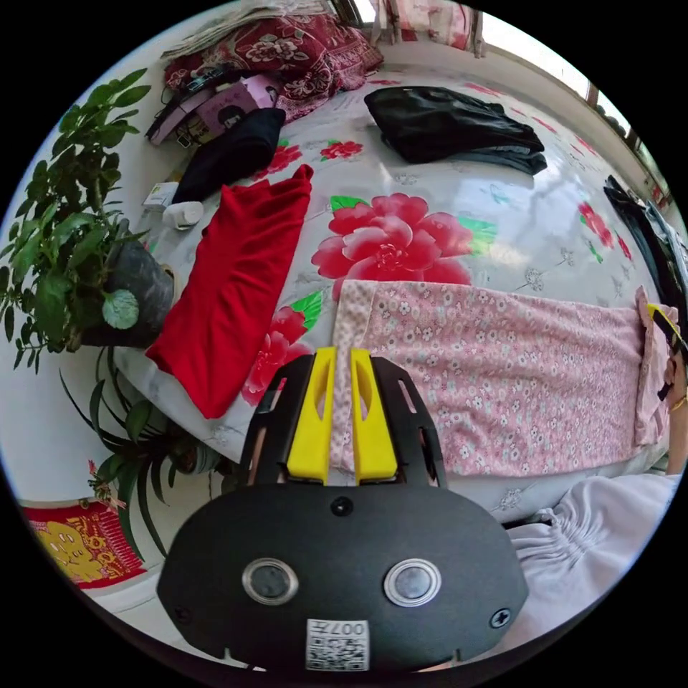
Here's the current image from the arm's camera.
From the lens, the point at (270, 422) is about 7.5 centimeters away.
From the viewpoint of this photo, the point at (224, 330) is 23.4 centimeters away.
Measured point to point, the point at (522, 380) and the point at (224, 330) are 36.7 centimeters apart.
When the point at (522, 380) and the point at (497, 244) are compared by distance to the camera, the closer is the point at (522, 380).
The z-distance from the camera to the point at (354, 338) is 22.5 centimeters.
